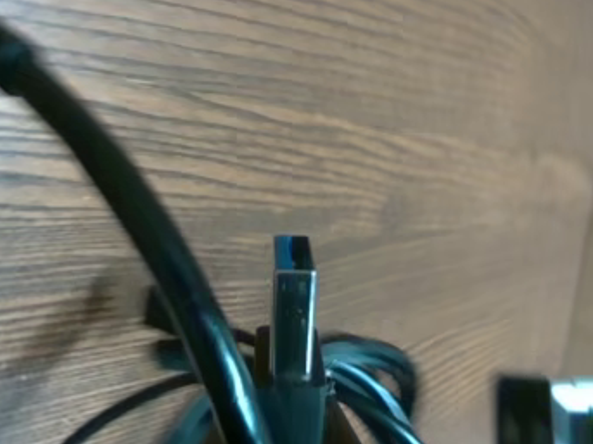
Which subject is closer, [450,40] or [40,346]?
[40,346]

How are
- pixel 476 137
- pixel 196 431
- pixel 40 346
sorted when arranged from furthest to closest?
pixel 476 137
pixel 196 431
pixel 40 346

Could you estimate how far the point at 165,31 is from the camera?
233 mm

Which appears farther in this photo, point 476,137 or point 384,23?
point 476,137

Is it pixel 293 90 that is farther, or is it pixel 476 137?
pixel 476 137

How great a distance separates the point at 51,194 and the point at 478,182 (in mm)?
374

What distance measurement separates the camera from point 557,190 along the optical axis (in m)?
0.660

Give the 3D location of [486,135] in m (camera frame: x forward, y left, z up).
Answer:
(0.486, -0.165, 0.075)

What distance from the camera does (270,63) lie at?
281 millimetres

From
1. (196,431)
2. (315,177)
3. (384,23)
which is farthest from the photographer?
(384,23)

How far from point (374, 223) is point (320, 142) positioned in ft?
0.273

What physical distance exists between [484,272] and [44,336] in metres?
0.422

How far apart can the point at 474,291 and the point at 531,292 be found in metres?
0.161

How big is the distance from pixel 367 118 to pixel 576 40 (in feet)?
1.319

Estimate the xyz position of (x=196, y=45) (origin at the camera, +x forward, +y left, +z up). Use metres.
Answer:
(0.246, 0.044, 0.078)

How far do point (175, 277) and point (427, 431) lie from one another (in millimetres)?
483

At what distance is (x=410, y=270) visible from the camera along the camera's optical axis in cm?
42.6

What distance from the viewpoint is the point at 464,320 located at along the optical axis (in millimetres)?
519

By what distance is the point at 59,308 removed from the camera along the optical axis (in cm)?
22.0

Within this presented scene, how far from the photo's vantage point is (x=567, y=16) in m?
0.587

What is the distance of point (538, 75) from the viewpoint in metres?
0.552

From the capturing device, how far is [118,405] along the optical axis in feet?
0.817

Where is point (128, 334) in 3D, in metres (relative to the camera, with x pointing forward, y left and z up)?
(0.246, 0.074, -0.049)
